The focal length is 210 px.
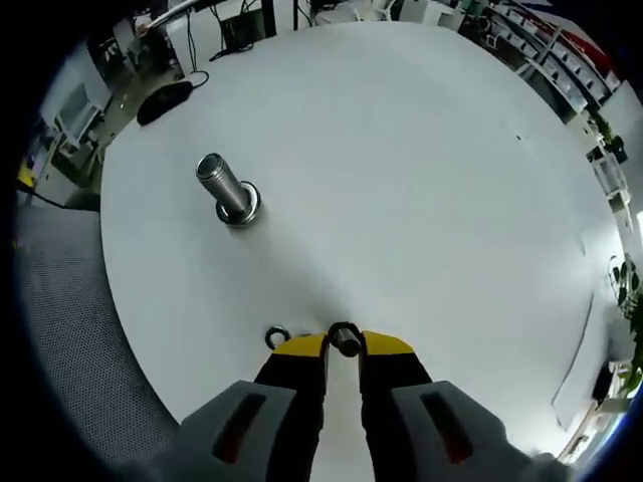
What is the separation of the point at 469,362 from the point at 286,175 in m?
0.236

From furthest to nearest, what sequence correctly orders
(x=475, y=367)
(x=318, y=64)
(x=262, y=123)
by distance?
(x=318, y=64), (x=262, y=123), (x=475, y=367)

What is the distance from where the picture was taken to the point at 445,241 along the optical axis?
0.167m

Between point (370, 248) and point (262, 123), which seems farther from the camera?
point (262, 123)

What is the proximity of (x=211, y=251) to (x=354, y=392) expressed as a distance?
0.160 metres

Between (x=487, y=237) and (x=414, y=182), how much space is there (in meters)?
0.094

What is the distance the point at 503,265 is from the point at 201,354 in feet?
0.958

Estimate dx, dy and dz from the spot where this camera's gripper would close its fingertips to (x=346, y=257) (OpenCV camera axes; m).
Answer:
(-0.002, -0.041, 0.031)

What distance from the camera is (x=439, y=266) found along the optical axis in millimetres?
160

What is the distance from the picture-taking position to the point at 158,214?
6.38 inches

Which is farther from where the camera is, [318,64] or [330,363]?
[318,64]

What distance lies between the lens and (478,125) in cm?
22.1

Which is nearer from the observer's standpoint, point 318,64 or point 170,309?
point 170,309

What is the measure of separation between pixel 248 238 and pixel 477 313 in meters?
0.208

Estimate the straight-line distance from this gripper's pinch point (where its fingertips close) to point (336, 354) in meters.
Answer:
0.032

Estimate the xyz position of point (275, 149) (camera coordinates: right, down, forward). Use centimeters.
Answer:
(-5.6, -8.7, 18.6)

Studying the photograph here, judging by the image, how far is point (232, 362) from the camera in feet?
0.430

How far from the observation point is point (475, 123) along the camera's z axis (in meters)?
0.222

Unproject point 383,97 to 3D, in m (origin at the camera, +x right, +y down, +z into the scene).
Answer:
(0.061, -0.177, 0.218)

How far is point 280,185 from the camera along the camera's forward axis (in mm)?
174

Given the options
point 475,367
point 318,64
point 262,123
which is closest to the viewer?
point 475,367

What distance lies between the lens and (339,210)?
170 mm

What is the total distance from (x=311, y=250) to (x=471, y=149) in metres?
0.225

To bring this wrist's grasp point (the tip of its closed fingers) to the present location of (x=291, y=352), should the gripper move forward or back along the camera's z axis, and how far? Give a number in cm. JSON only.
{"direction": "back", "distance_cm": 4.3}

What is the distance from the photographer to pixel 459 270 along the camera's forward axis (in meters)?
0.160

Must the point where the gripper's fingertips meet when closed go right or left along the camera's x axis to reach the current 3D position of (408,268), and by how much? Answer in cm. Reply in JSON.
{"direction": "right", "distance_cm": 4.7}

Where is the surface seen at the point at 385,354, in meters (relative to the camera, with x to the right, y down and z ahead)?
(0.023, 0.052, 0.082)
